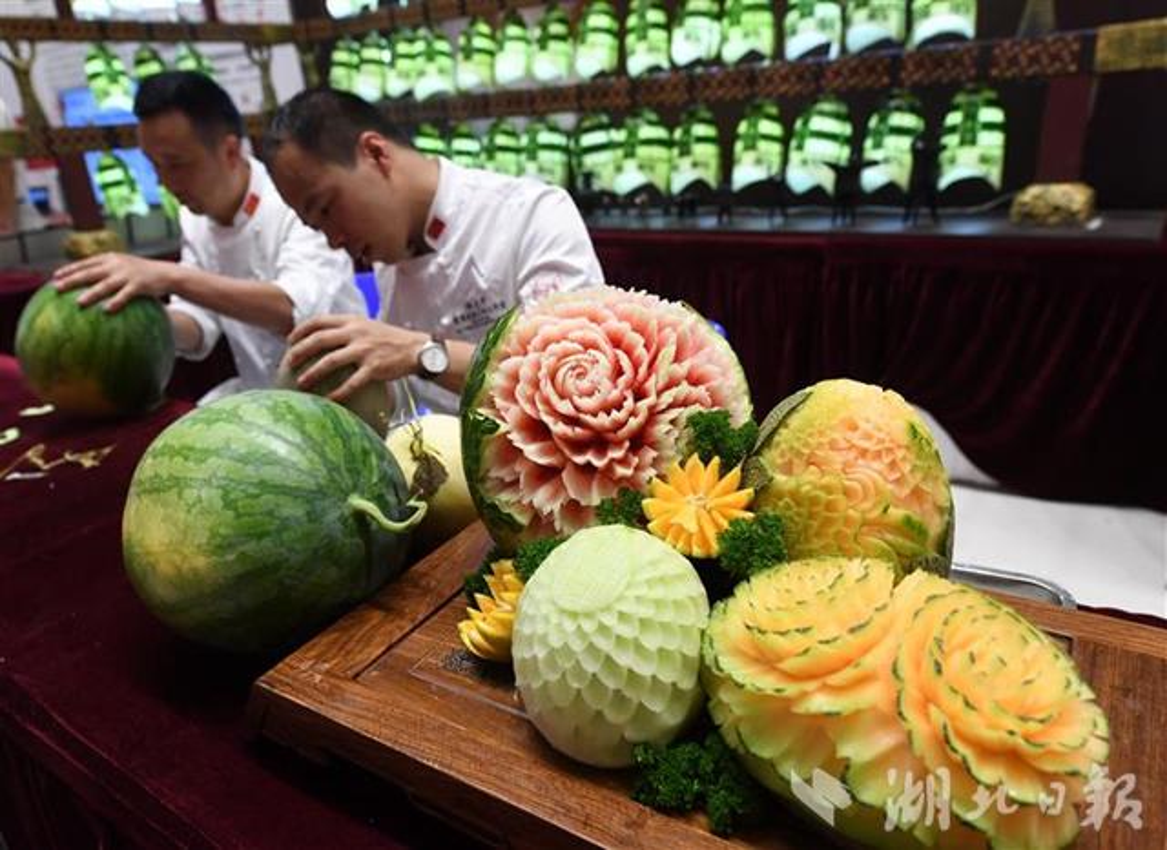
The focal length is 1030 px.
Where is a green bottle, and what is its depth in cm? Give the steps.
Pixel: (974, 139)
Opposite edges: (969, 179), (980, 86)
Size in pixels = √((980 − 969)² + (179 − 86)²) = 94 px
Actual size ≈ 20.1 cm
Distance = focal length × actual size / size in pixels = 1030 × 20.1 / 94 = 220.2 cm
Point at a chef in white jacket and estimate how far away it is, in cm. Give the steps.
Pixel: (418, 247)
Opposite edges: (272, 123), (498, 316)
Size in pixels = √((498 − 272)² + (316 − 123)²) = 297 px
Actual size ≈ 46.1 cm
Distance = focal length × actual size / size in pixels = 1030 × 46.1 / 297 = 159.9 cm
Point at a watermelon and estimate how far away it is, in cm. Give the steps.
Pixel: (265, 518)
Opposite edges: (126, 566), (400, 475)
Size in pixels = √((400 − 126)² + (566 − 475)²) = 289 px
Actual size ≈ 24.5 cm
Distance = focal length × actual size / size in pixels = 1030 × 24.5 / 289 = 87.3 cm
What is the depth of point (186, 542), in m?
0.855
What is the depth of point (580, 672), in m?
0.756
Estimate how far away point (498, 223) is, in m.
1.627
